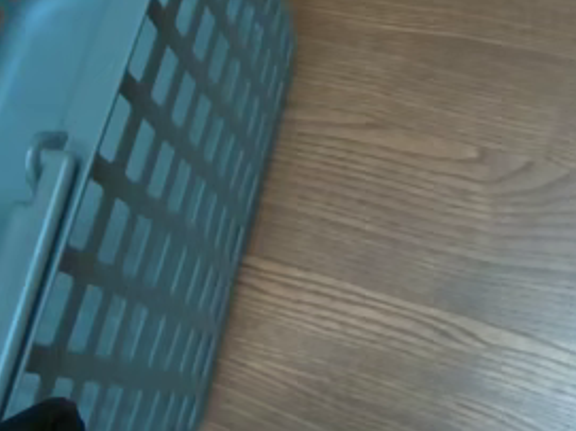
Between the surface at (492, 20) and the surface at (562, 277), the greater distance from the camera belongs to the surface at (492, 20).
From the viewpoint of this photo, the surface at (326, 374) is 0.476 meters away.
Along the optical axis, the surface at (526, 296) is offset behind the surface at (75, 124) by 0.203 meters.
The nearer to the camera, of the surface at (545, 372) and the surface at (202, 105), is the surface at (202, 105).
